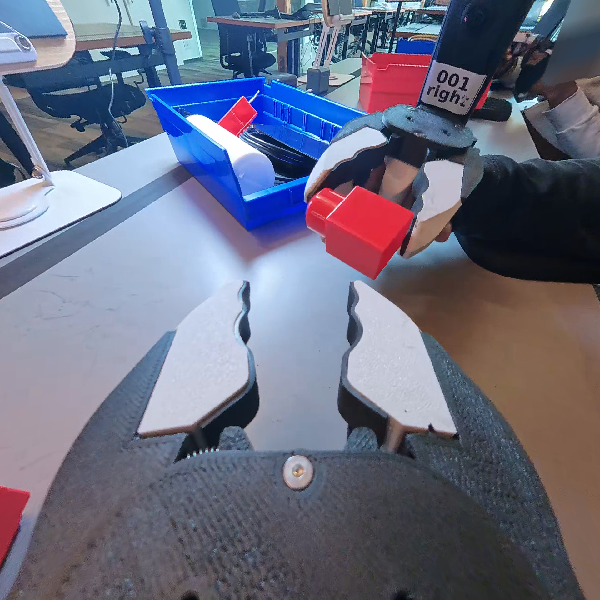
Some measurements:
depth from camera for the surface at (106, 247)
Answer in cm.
30.5 centimeters
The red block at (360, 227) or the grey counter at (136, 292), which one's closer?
the red block
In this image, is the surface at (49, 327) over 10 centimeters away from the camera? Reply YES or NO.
YES
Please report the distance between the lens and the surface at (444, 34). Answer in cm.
16.8 centimeters
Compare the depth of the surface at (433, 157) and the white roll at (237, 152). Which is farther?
the white roll at (237, 152)
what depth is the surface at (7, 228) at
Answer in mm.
314 millimeters
